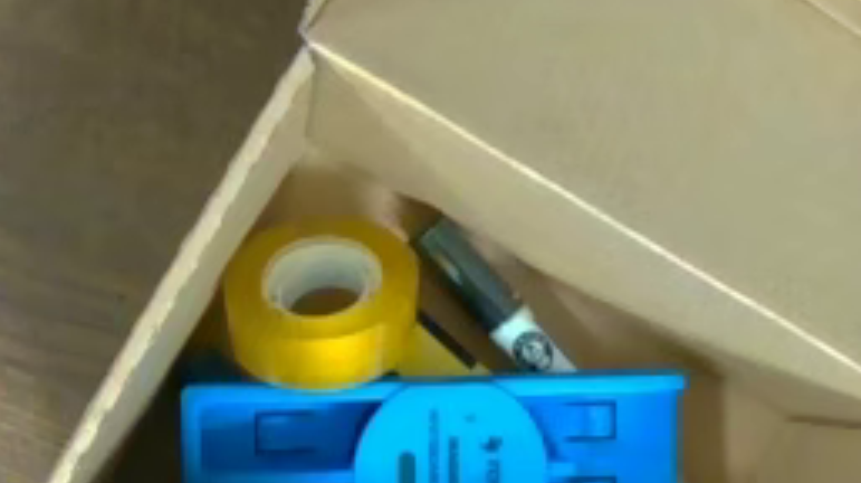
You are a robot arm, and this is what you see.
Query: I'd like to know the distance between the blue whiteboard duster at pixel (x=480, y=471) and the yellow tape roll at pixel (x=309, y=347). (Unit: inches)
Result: 2.3 in.
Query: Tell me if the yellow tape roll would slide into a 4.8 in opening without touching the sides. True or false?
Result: True.
